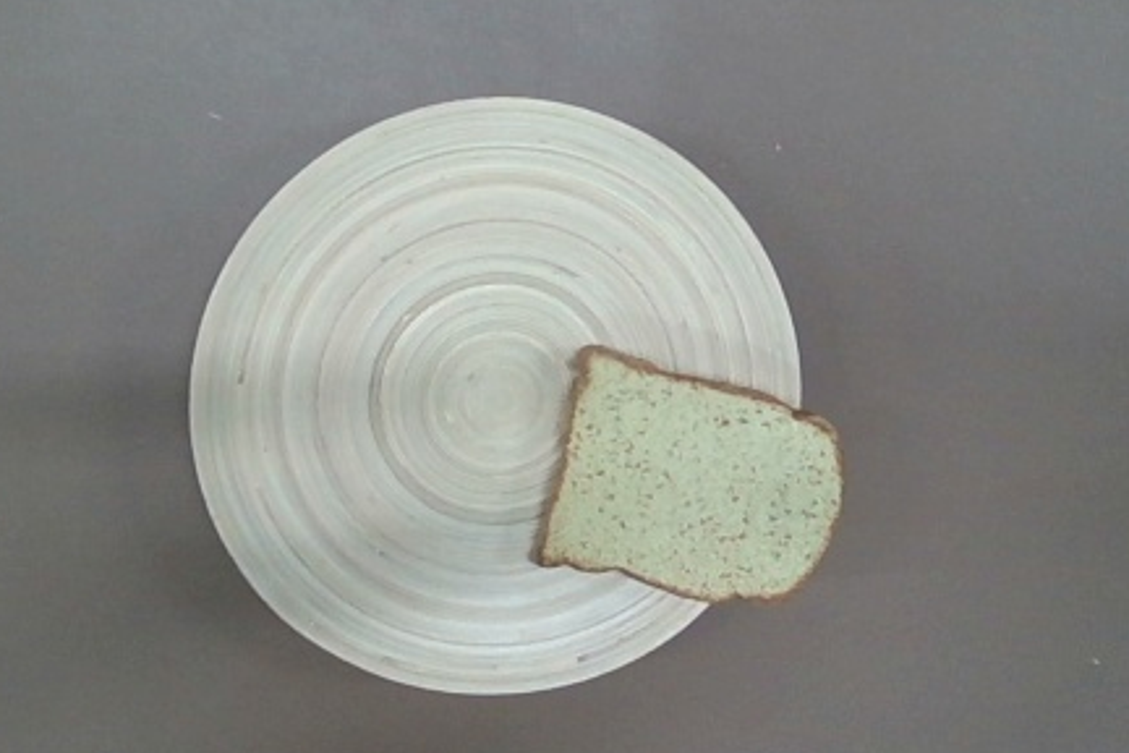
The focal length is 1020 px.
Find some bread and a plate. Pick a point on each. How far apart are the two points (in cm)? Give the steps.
Bread: pixel (699, 487), depth ≈ 50.6 cm
Plate: pixel (409, 299), depth ≈ 50.1 cm
Gap across the image ≈ 17.2 cm
Depth gap = 50.6 − 50.1 = 0.5 cm
Straight-line distance = √(gap across the image² + depth gap²) = √(17.2² + 0.5²) = 17.2 cm
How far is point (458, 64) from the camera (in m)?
0.491
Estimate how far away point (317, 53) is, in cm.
47.9
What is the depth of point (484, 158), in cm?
47.5
